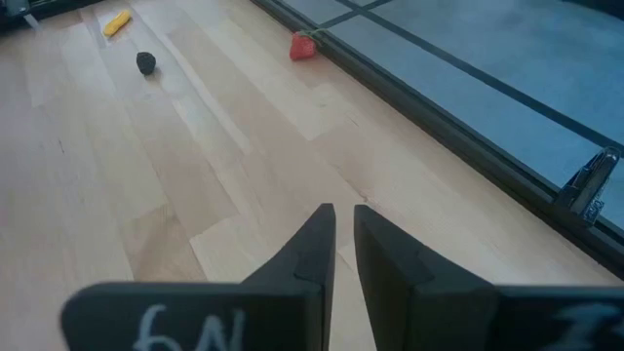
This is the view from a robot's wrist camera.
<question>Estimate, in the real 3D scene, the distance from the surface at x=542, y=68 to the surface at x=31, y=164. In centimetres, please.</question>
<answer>210.4 centimetres or so.</answer>
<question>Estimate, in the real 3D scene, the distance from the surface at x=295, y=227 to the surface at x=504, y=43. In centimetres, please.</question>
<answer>211.6 centimetres or so.</answer>
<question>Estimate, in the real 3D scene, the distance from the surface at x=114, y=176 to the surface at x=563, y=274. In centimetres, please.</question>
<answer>38.4 centimetres or so.</answer>
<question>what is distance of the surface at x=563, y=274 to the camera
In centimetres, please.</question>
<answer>That's 22.2 centimetres.</answer>
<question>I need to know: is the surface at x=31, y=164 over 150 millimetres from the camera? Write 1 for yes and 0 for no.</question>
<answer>1</answer>
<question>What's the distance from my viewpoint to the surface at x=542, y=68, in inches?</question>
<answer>That's 65.9 inches.</answer>
